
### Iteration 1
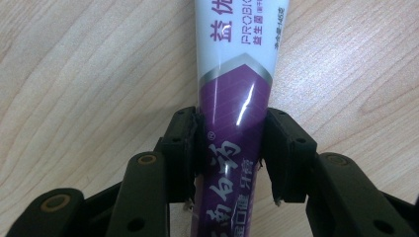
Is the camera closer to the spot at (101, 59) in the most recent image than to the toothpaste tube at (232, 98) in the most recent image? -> no

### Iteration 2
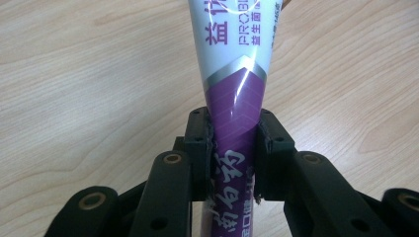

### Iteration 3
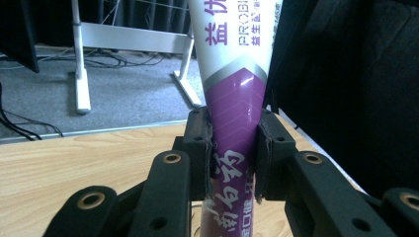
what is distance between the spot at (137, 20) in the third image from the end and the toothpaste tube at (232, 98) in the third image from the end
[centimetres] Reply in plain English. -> Around 6.2cm, point to point.
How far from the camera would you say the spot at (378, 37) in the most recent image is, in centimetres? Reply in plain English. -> Roughly 106.0cm.
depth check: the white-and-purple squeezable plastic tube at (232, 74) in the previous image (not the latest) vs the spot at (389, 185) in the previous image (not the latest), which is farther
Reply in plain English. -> The spot at (389, 185) in the previous image (not the latest) is further.
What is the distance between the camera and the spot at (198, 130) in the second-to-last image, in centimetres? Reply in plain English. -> I'd estimate 8.2cm.
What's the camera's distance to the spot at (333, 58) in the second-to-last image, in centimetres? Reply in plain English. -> Looks like 22.2cm.
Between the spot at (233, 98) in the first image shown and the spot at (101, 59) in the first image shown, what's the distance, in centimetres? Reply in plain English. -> Roughly 7.0cm in a straight line.
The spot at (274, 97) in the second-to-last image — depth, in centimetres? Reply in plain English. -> I'd say 20.6cm.
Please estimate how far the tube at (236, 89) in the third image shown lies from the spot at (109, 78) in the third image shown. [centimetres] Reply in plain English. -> 174.5cm
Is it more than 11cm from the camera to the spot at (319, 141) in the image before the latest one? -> yes
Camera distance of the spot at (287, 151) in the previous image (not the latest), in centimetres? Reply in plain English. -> That's 7.5cm.
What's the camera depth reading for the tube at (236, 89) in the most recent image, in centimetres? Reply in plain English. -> It's roughly 7.6cm from the lens.
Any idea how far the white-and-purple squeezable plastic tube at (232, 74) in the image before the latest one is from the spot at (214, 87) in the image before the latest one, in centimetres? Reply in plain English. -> It's about 0.8cm.
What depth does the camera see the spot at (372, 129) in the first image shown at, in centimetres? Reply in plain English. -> It's roughly 11.3cm from the lens.
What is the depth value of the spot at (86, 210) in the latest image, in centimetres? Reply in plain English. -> I'd estimate 5.3cm.
